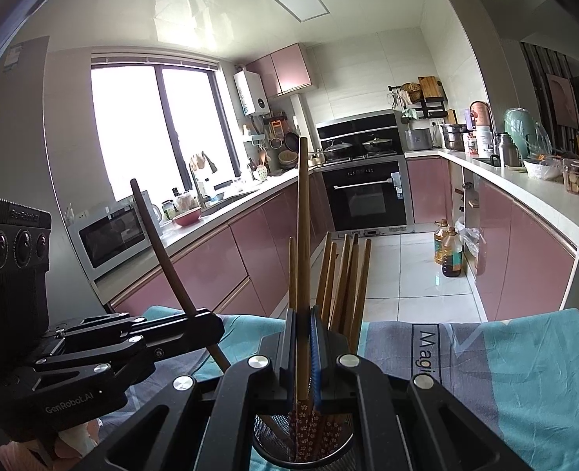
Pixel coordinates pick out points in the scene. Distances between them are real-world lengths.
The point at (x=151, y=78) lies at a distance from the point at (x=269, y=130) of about 149.7 centimeters.
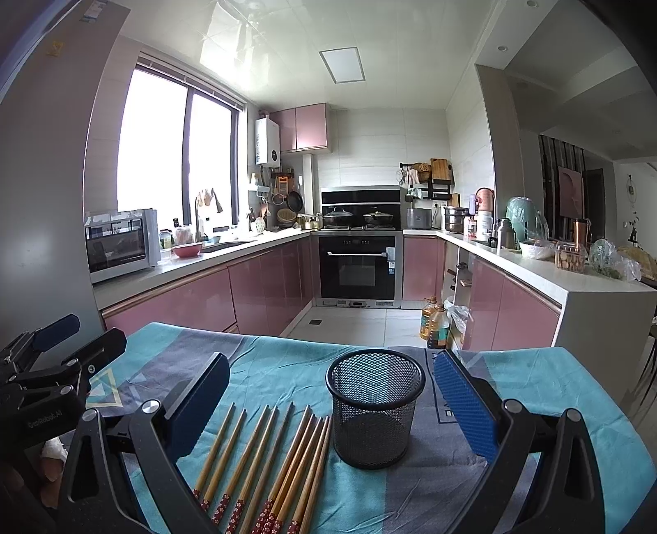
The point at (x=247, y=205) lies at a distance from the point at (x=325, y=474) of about 245.8 centimeters.
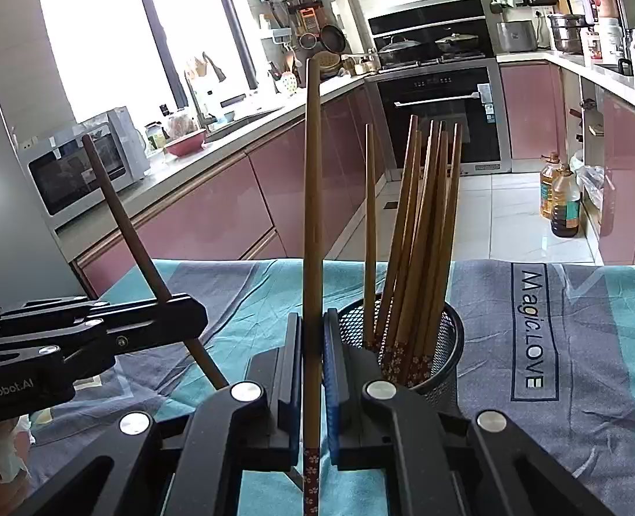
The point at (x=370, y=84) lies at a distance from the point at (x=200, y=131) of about 140.5 centimeters.
